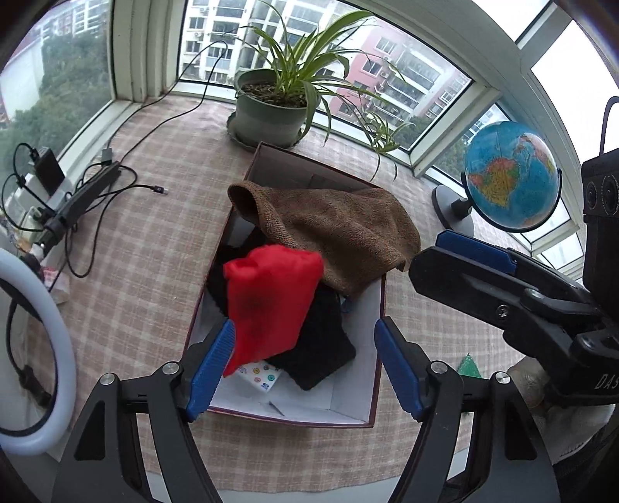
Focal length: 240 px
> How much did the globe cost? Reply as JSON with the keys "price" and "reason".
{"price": null, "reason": "The photo does not show what the globe cost."}
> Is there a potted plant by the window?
Yes, there is.
> How much distance separates the camera from the open box near [373, 387]? Use a full sentence.
From the look of it, the open box near [373, 387] is 20.3 centimetres from the camera.
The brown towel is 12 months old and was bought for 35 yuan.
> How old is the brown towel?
12 months
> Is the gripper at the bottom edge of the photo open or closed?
It is open.
